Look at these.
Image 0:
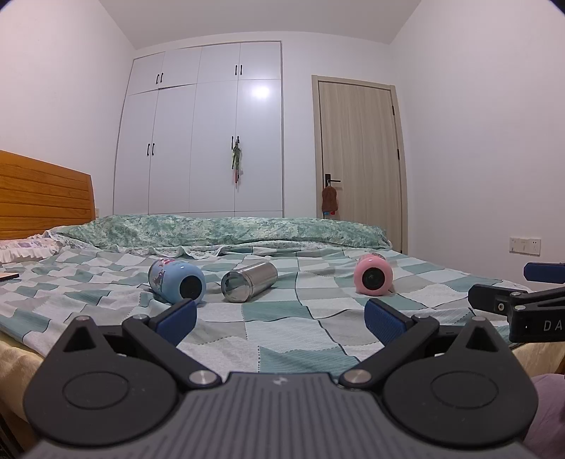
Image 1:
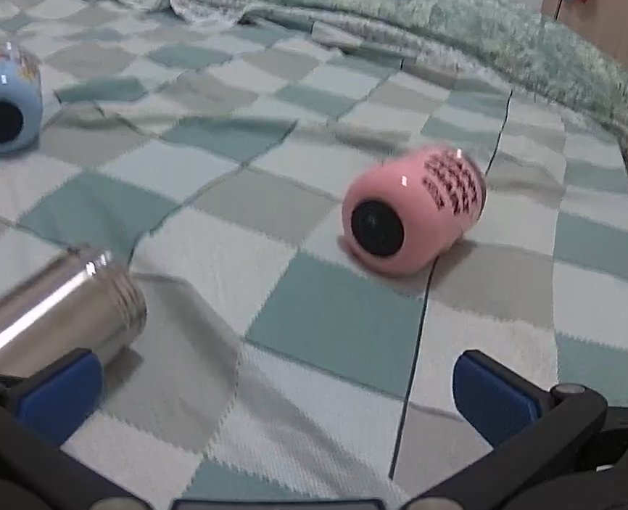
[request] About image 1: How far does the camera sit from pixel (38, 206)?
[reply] Approximately 0.38m
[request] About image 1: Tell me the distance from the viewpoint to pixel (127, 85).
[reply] Approximately 0.60m
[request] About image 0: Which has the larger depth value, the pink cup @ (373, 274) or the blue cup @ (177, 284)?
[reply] The pink cup
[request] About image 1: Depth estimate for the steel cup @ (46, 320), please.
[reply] Approximately 0.23m
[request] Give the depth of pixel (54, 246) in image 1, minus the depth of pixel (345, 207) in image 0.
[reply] -2.03m
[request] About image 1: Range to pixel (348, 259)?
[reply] Approximately 0.41m
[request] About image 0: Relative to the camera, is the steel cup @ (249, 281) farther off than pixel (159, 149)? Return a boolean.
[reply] False
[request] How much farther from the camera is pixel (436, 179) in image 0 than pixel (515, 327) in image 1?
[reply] 1.57m
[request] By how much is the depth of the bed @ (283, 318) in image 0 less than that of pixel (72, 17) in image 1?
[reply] 0.49m
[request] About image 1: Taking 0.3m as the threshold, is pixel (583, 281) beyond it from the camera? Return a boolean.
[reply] True
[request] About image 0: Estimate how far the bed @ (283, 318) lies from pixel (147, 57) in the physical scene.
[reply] Approximately 3.26m
